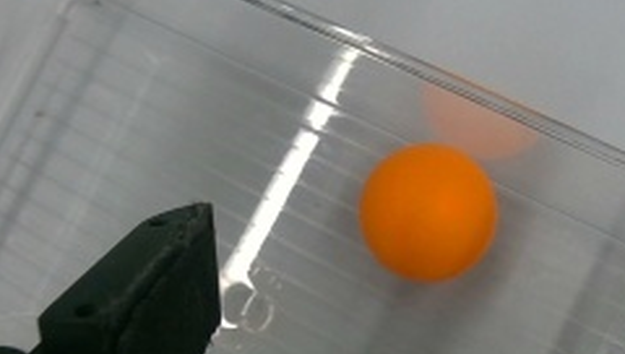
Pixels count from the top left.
Of the spot at 167,1 and the spot at 488,230, the shallower in depth is the spot at 488,230.
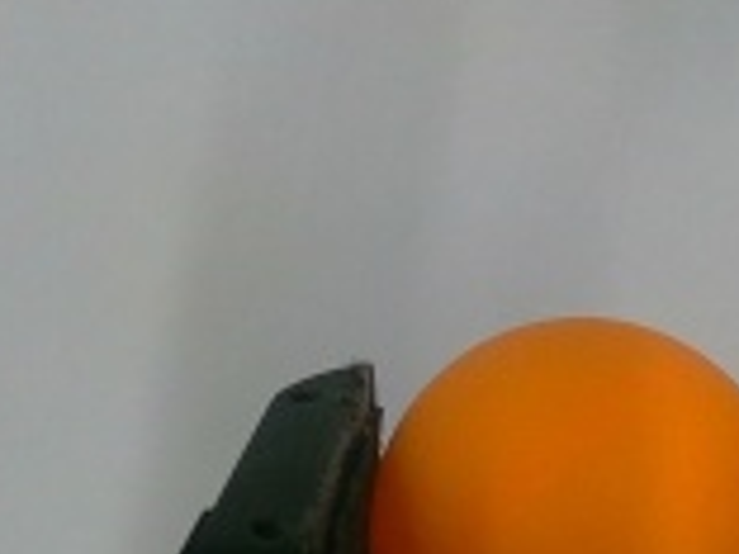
Of the spot at 679,518 and the spot at 101,68, the shallower in depth is the spot at 679,518.
